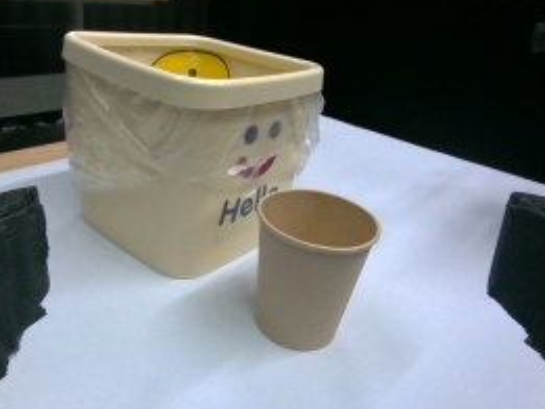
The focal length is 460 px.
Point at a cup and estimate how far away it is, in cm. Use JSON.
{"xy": [316, 268], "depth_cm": 24.4}
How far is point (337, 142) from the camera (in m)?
0.682
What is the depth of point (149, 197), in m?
0.319
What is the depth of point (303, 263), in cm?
24.5
